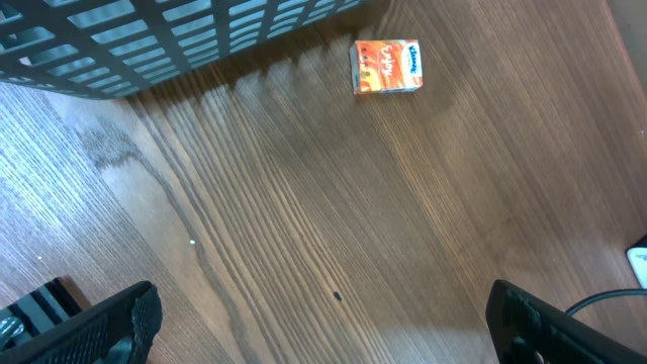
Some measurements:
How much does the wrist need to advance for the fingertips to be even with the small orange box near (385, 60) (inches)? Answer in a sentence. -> I'd say 11.7 inches.
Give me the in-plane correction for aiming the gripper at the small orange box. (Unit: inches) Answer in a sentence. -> Shift it 2.6 inches right and 1.4 inches up.
